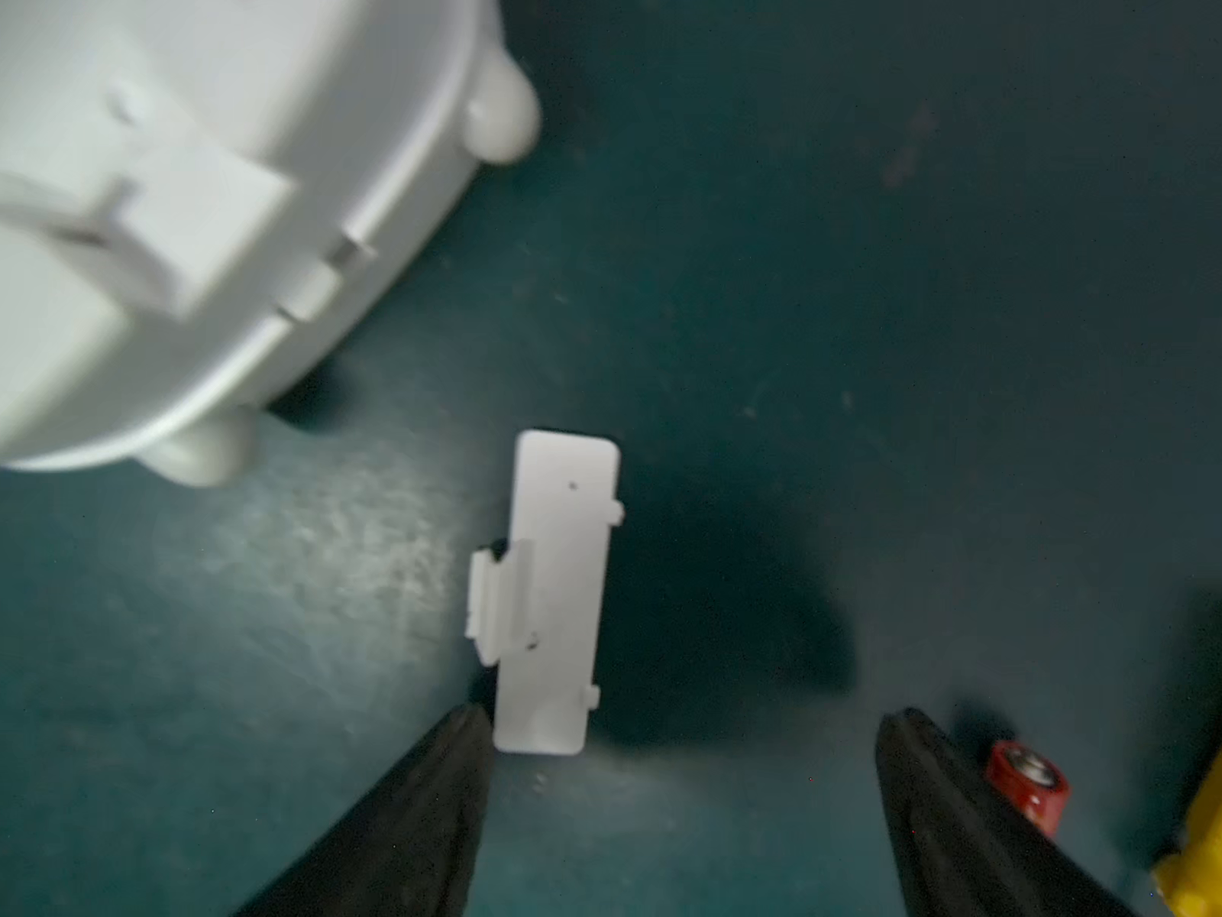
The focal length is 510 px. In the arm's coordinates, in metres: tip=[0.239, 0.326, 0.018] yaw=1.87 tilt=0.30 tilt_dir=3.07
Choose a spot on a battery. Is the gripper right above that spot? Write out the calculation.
Battery: at (1031, 785)
Spot straight below the gripper: (666, 710)
Gap right in the picture: about 0.072 m
Gap up in the picture: about -0.013 m
Picture right, in the arm's axes = (cos(yaw), sin(yaw)) = (cos(1.87), sin(1.87)) = (-0.295, 0.956)
Picture up, in the arm's axes = (-sin(yaw), cos(yaw)) = (-0.956, -0.295)
Move = gap right * picture right + gap up * picture up = 0.072 * (-0.295, 0.956) + (-0.013) * (-0.956, -0.295) = (-0.009, 0.073) m
Target = tip + move = (0.239, 0.326) + (-0.009, 0.073) = (0.230, 0.399) m
Length of the move = sqrt((-0.009)^2 + 0.073^2) = 0.074 m
Lined up (within 0.02 m)? 0.074 >= 0.02, so no
